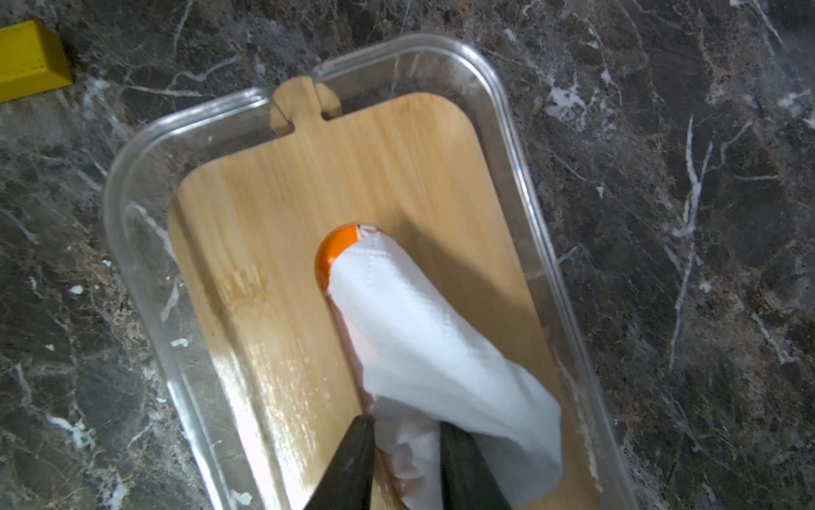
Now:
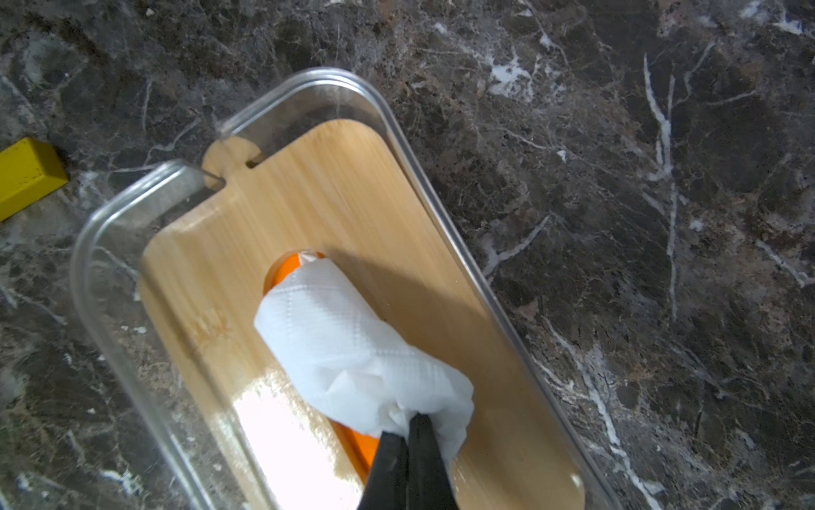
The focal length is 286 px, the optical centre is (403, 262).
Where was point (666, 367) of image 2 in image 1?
[654, 414]
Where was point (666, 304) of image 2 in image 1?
[665, 355]
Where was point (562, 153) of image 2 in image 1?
[600, 189]
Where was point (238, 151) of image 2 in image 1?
[315, 98]
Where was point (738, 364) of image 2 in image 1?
[716, 424]
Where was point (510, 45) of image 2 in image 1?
[573, 71]
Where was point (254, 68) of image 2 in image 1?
[312, 19]
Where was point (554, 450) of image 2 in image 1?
[584, 482]
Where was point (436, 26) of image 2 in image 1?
[506, 31]
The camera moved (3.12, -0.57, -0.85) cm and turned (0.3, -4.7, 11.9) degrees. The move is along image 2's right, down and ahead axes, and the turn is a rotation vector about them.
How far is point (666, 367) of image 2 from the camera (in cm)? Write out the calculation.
Match in image 1: (654, 414)
Lens distortion: small, but non-square pixels can throw off triangulation
Depth ≈ 19.4 cm
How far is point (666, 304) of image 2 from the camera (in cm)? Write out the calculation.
Match in image 1: (665, 355)
Lens distortion: small
With the camera's turn undone = (665, 355) rotated by (-0.3, 4.7, -11.9) degrees = (728, 301)
Disparity in x = 728 - 666 = 62 px
Pixels from centre = 728 - 403 = 325 px
Depth = (focal length × move right - pixels from centre × move ahead) / disparity = (286 × 3.12 - 325 × (-0.85)) / 62 = (892.32 - (-276.25)) / 62 = 1168.57 / 62 = 18.8 cm
